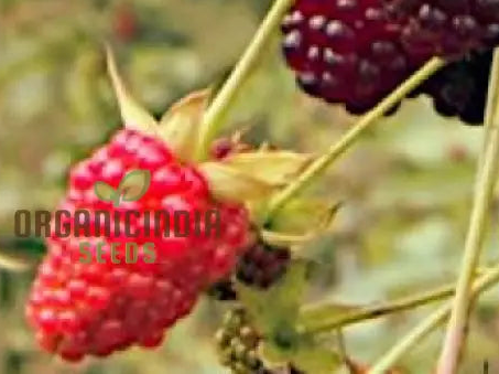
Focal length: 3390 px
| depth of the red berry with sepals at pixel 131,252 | 31.4cm. |
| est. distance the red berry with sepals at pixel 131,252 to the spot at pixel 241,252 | 1.1cm. |
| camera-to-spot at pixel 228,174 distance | 31.1cm. |
